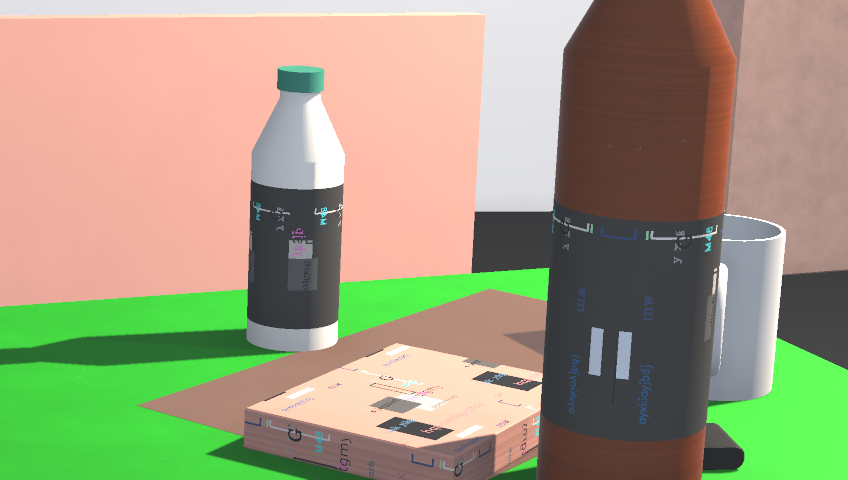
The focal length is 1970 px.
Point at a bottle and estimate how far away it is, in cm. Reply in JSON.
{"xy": [295, 220], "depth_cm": 124.9}
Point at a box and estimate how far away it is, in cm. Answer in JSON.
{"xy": [404, 417], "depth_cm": 107.4}
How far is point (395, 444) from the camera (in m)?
1.032
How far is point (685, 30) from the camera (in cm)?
96.6
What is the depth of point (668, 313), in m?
0.989
